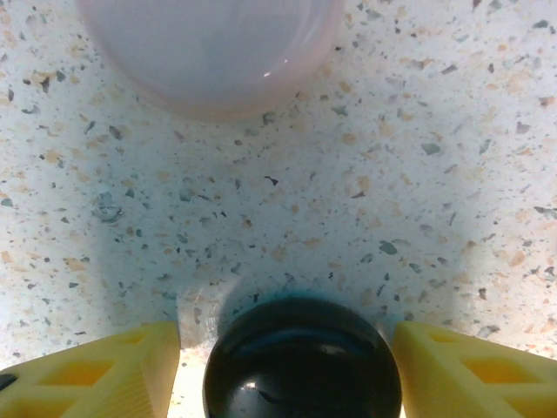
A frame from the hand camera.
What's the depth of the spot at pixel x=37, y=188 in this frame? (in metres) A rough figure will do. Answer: 0.09
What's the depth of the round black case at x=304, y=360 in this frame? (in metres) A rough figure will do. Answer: 0.08
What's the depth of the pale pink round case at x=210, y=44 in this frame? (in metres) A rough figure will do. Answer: 0.06
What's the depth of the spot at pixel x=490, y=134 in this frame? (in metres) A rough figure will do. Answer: 0.08
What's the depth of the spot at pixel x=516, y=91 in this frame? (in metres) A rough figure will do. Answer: 0.08
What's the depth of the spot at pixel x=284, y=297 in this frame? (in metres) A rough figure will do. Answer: 0.09
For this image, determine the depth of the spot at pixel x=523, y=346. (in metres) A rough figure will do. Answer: 0.09
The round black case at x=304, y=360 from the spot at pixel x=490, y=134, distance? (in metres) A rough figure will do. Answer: 0.07
